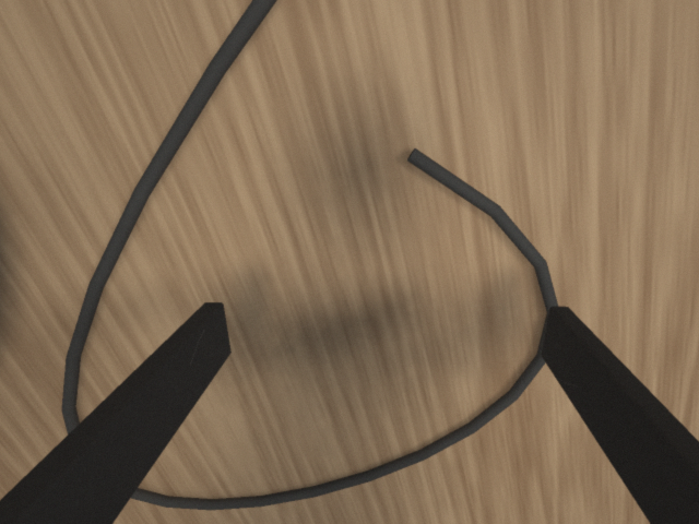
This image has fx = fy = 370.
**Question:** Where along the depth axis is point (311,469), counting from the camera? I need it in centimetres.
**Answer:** 20.0 cm.

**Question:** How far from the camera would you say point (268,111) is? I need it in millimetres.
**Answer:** 135 mm.

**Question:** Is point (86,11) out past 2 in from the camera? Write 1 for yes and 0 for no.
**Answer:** 1

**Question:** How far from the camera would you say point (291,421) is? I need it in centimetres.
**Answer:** 18.9 cm.

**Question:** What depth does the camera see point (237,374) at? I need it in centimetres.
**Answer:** 18.1 cm.

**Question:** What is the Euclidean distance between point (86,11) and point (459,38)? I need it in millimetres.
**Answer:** 121 mm.

